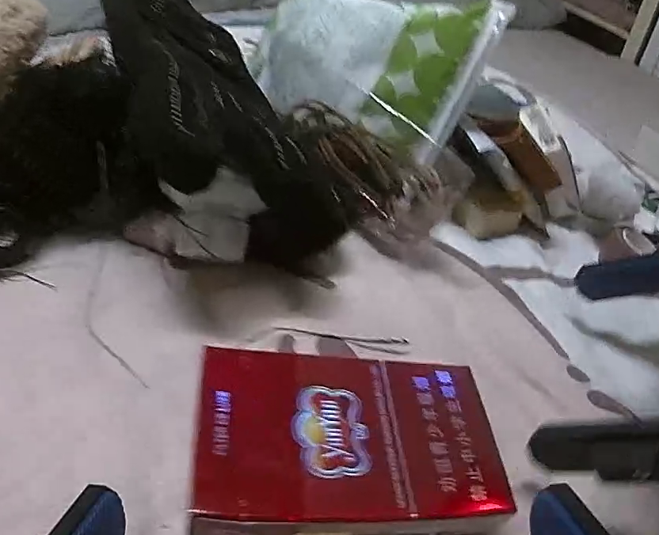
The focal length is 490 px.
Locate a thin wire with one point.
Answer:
[347,339]

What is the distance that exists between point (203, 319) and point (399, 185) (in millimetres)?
114

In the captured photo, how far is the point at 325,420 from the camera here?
13.1 centimetres

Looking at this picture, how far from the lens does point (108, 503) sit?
91 millimetres

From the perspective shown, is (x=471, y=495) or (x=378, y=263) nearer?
(x=471, y=495)

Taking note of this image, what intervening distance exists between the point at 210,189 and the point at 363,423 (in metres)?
0.107

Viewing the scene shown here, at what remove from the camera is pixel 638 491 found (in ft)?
0.506

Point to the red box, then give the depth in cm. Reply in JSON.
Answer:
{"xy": [348, 442], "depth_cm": 12.6}

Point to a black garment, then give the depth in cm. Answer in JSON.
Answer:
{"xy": [202, 110], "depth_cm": 17.2}

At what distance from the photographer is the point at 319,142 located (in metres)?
0.260

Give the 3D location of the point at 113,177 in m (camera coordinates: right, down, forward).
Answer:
(-0.099, -0.045, 0.207)

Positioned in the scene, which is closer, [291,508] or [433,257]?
[291,508]

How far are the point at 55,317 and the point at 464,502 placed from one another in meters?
0.167

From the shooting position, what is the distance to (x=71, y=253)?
205 mm

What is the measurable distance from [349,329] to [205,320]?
0.192 feet

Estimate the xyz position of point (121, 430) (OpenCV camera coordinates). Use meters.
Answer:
(-0.070, 0.052, 0.144)

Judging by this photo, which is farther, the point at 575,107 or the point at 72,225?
the point at 575,107

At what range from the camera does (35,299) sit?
0.598 ft

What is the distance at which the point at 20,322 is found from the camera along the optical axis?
0.563 feet

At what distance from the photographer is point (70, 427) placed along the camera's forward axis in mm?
141
